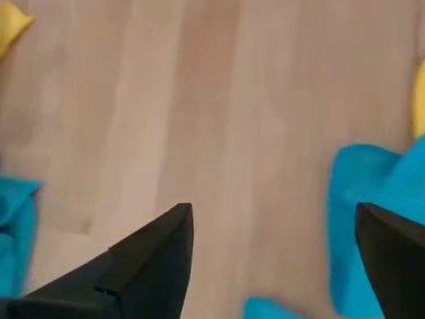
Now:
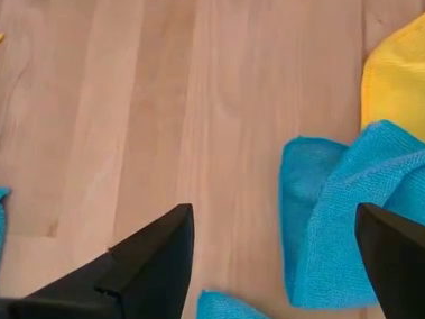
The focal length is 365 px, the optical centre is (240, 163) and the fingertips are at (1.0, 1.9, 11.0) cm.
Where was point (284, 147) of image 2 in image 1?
[334, 153]
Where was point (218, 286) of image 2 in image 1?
[263, 293]
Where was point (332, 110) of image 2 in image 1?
[384, 117]
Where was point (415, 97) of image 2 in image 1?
out of view
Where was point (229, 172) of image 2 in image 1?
[275, 175]
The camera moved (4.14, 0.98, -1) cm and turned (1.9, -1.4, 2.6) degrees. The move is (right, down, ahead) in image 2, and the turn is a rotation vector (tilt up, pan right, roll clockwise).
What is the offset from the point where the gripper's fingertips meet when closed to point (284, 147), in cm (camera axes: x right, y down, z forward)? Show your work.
In image 1: (334, 153)
Lens distortion: small
With the camera's turn undone = (334, 153) rotated by (-1.9, 1.4, -2.6) degrees = (343, 161)
Parallax in x = 343 − 284 = 59 px
Pixels from centre = 343 − 240 = 103 px
Depth = (focal length × move right − pixels from centre × move ahead) / parallax = (365 × 4.14 − 103 × (-1)) / 59 = (1511.1 − (-103)) / 59 = 1614.1 / 59 = 27.4 cm
Right of the camera = (x − centre x) × depth / focal length = (284 − 240) × 27.4 / 365 = 3.3 cm
Down from the camera = (y − centre y) × depth / focal length = (147 − 163) × 27.4 / 365 = -1.2 cm
From the fingertips = (right, down, depth) − fingertips = (3.3, -1.2, 27.4) − (1.0, 1.9, 11.0) = (2.3, -3.1, 16.4) cm
Would closing now pinch that exact spot? no
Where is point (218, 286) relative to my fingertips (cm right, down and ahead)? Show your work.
In image 1: (263, 293)
Lens distortion: small
With the camera's turn undone = (263, 293) rotated by (-1.9, 1.4, -2.6) degrees = (279, 306)
Parallax in x = 279 − 218 = 61 px
Pixels from centre = 279 − 240 = 39 px
Depth = (focal length × move right − pixels from centre × move ahead) / parallax = (365 × 4.14 − 39 × (-1)) / 61 = (1511.1 − (-39)) / 61 = 1550.1 / 61 = 25.4 cm
Right of the camera ≈ -1.6 cm
Down from the camera ≈ 8.7 cm
From the fingertips = (right, down, depth) − fingertips = (-1.6, 8.7, 25.4) − (1.0, 1.9, 11.0) = (-2.6, 6.8, 14.4) cm
Would closing now pinch that exact spot? no
